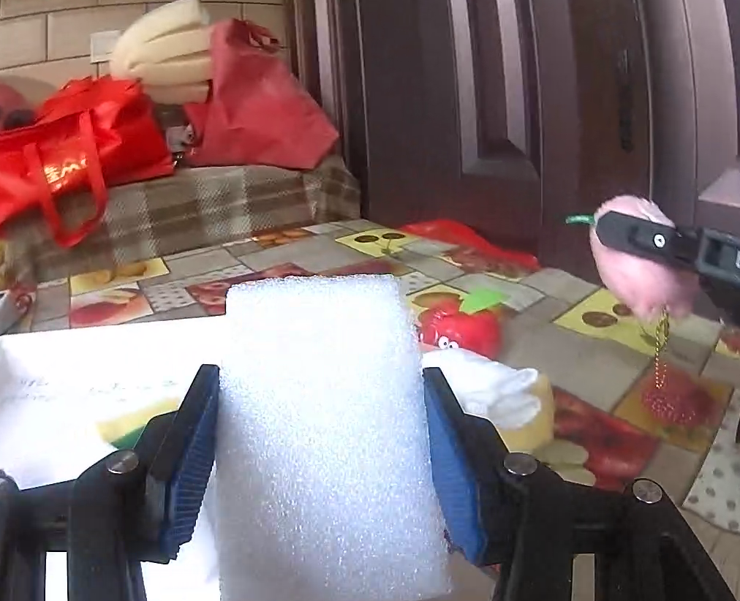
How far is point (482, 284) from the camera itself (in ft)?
1.773

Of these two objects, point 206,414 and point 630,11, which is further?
point 630,11

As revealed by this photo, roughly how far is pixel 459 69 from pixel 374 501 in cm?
100.8

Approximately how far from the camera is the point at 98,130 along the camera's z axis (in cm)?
65.2

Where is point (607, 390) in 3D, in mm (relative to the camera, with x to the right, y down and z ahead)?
(190, 73, 319)

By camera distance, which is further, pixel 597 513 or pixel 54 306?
pixel 54 306

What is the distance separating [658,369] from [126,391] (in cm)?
45.2

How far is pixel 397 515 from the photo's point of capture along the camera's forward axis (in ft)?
0.318

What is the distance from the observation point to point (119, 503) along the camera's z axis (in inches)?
2.45

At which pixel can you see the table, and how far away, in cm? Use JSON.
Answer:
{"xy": [610, 319], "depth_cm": 42.8}

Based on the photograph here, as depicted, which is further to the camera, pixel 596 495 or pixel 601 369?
pixel 601 369

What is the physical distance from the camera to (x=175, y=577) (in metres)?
0.172

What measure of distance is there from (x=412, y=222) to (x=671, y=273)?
2.983 ft

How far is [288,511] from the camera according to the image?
0.094 meters

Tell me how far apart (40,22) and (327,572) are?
1269 mm

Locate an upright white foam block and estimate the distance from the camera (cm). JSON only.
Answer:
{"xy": [329, 452], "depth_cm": 10.1}

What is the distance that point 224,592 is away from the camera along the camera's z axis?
0.275 feet

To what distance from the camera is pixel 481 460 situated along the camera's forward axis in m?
0.083

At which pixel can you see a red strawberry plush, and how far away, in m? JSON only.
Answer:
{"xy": [461, 327], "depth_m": 0.353}

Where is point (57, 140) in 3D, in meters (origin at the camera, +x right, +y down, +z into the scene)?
(-0.559, -0.285, 0.632)
